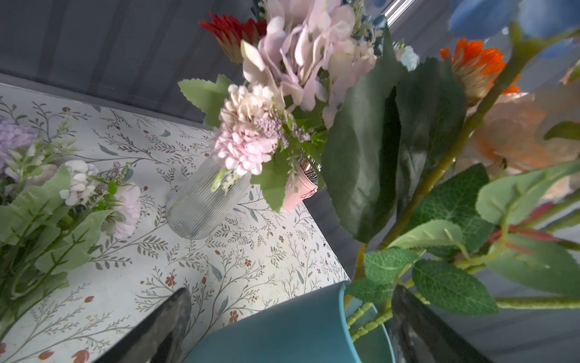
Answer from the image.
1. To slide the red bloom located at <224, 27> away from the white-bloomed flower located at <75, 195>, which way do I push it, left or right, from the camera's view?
right
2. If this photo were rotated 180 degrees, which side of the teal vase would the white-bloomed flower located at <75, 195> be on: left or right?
right
